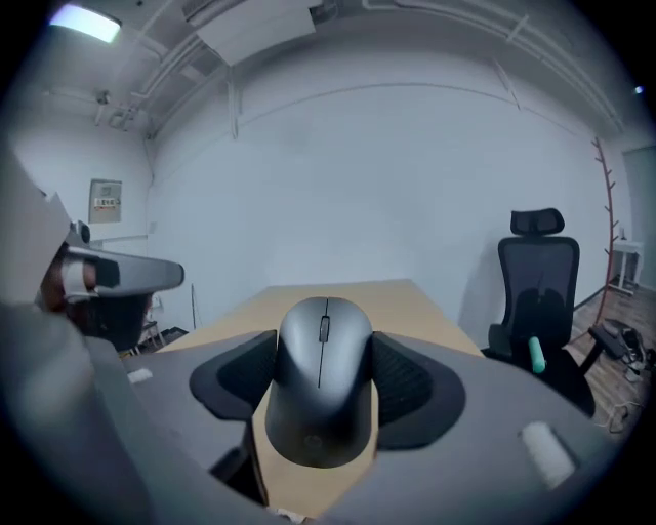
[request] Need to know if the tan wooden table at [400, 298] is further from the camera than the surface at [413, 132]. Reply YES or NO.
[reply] NO
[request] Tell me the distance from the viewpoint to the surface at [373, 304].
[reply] 26.0 in
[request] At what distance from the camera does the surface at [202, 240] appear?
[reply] 48.9 in
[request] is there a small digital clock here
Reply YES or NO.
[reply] NO
